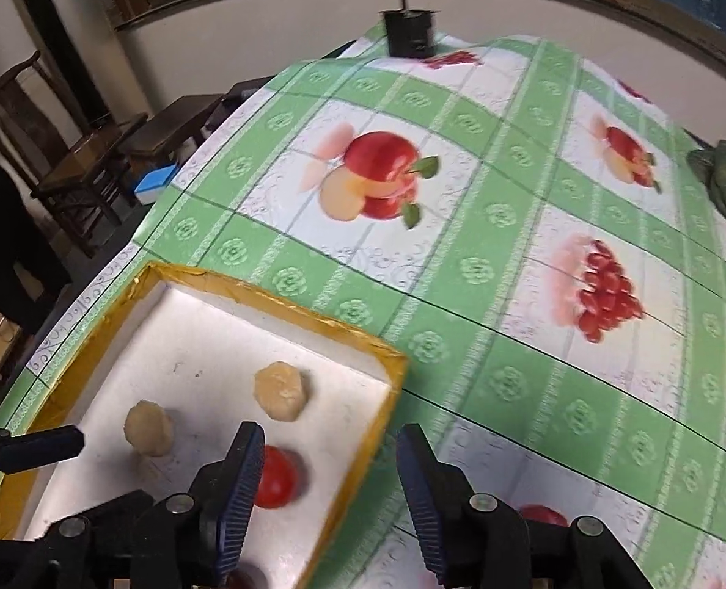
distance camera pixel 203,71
Roughly 135.7 cm.
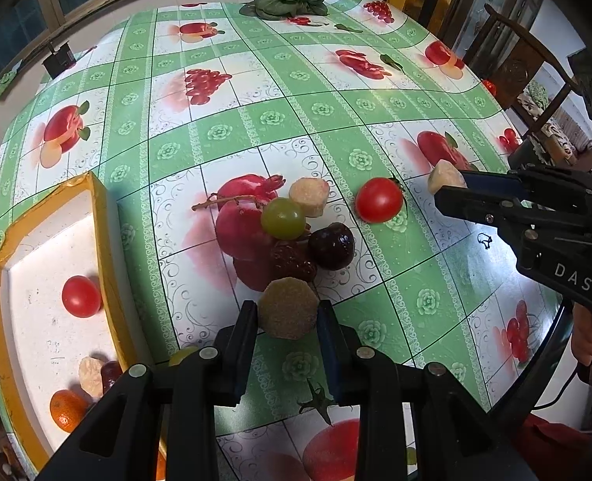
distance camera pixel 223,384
Roughly 6.6 cm.
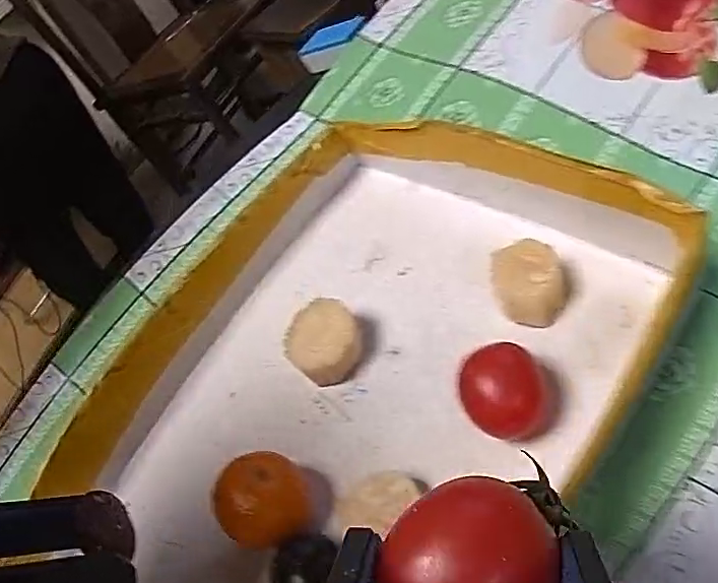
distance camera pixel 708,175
Roughly 23.8 cm.
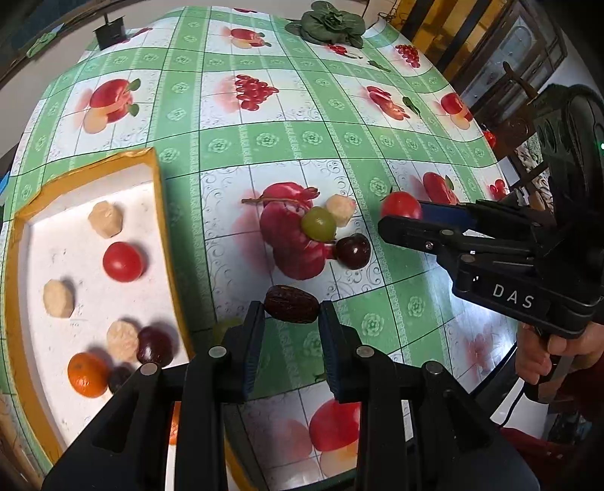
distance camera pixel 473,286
Roughly 7.2 cm.
